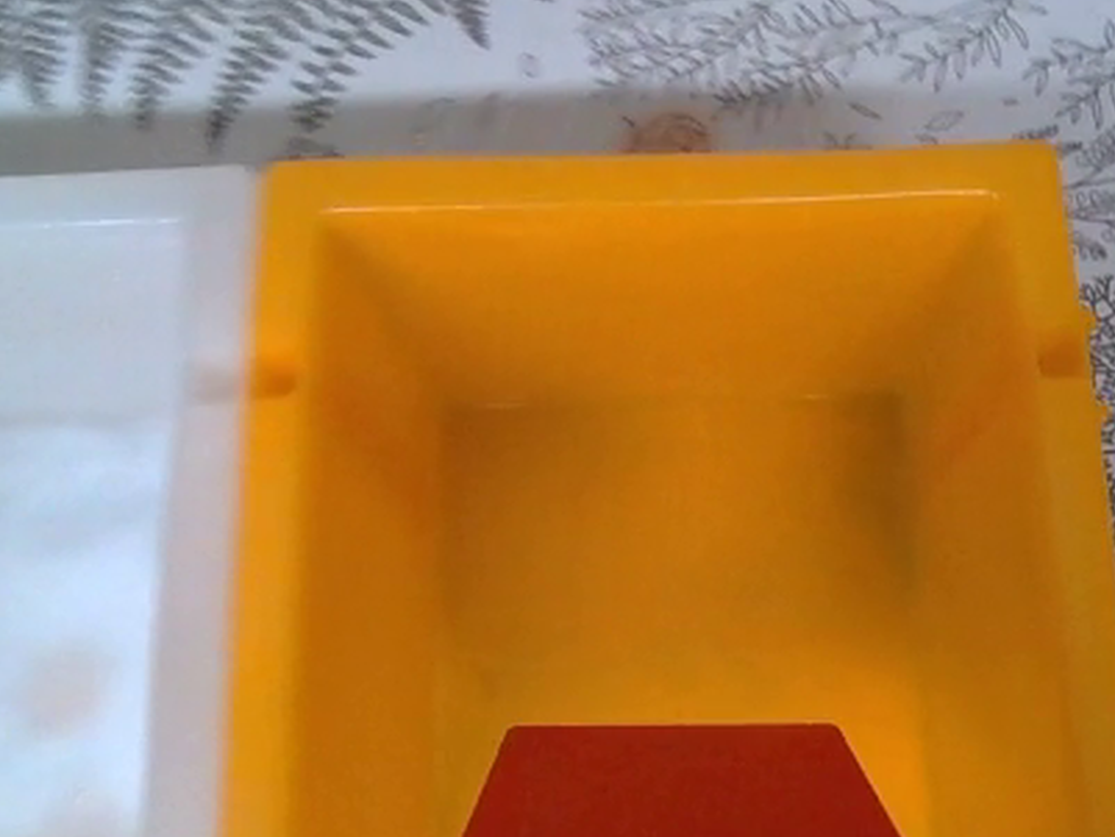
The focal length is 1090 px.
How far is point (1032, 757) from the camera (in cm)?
15.6
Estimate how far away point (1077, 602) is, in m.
0.147
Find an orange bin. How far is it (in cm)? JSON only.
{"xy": [629, 437], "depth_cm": 22.9}
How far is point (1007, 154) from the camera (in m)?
0.161
